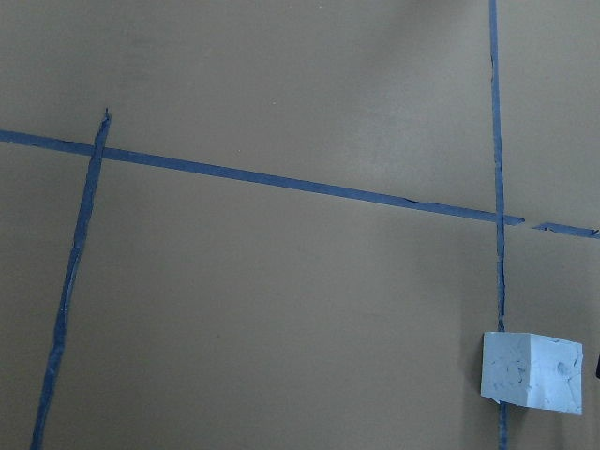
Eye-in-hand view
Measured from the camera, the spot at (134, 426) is 34.0 centimetres away.
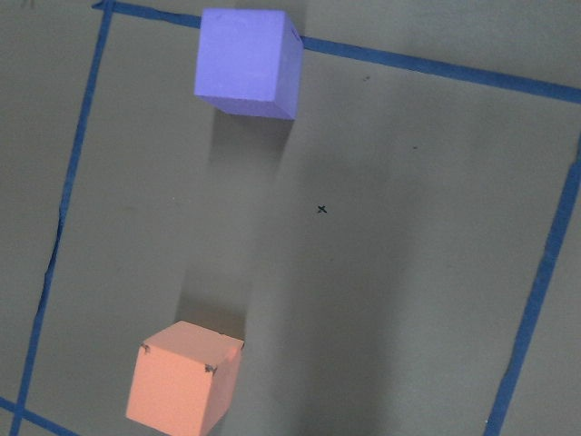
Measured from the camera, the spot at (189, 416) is 29.5 centimetres away.
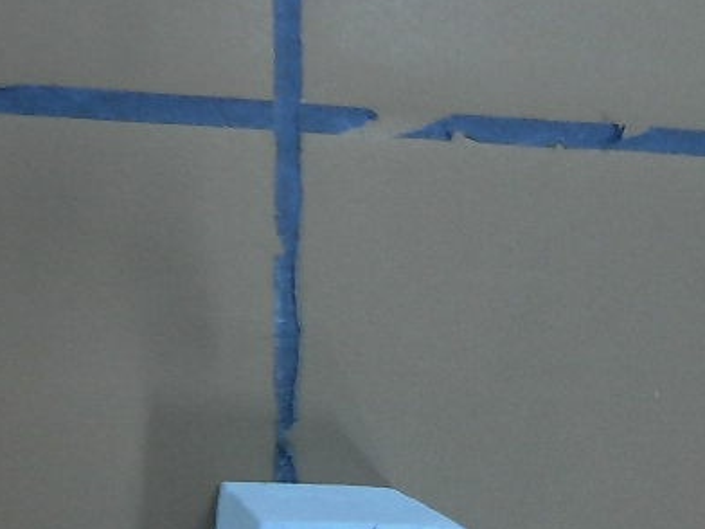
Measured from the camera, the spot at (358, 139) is 28.9 centimetres away.
